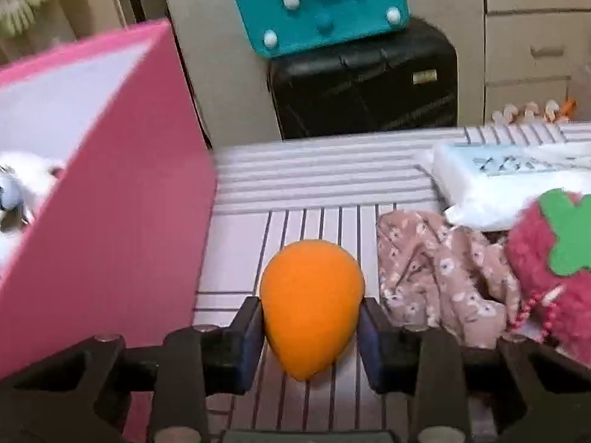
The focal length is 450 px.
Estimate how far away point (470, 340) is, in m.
0.13
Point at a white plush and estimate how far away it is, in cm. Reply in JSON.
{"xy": [11, 198], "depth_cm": 19.5}
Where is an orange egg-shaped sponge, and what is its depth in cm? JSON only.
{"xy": [310, 307], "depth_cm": 14.3}
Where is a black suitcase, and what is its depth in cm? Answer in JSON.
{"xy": [361, 84], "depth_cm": 79.0}
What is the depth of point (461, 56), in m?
0.99
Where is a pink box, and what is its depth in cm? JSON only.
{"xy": [107, 216], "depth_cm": 13.9}
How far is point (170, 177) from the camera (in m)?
0.21
